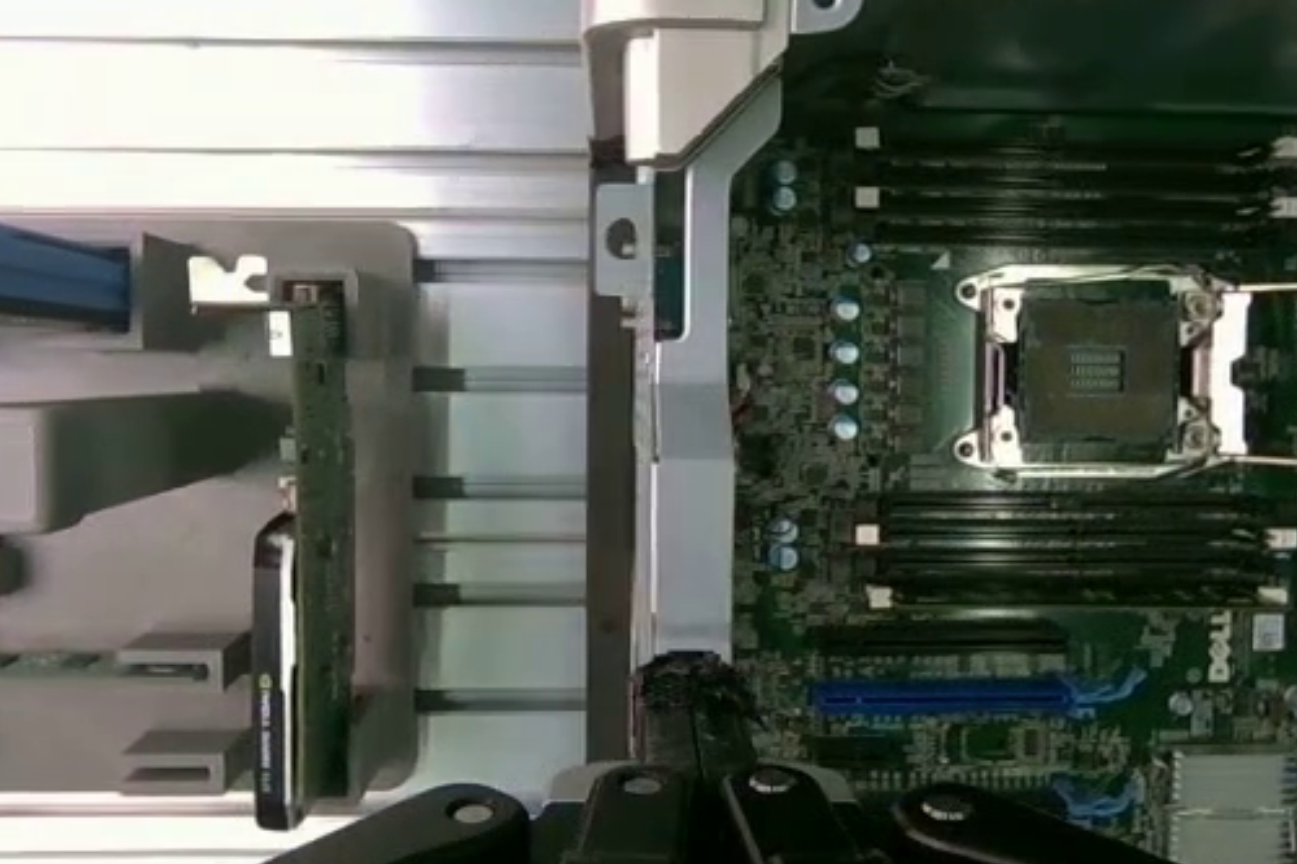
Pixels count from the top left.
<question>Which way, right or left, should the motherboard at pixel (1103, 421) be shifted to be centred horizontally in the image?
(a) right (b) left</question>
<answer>b</answer>
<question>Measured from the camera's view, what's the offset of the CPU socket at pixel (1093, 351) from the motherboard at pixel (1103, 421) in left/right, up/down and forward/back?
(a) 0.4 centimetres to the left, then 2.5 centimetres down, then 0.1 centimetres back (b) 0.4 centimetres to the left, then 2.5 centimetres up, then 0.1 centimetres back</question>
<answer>b</answer>
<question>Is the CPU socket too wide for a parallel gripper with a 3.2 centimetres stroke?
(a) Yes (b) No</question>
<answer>a</answer>
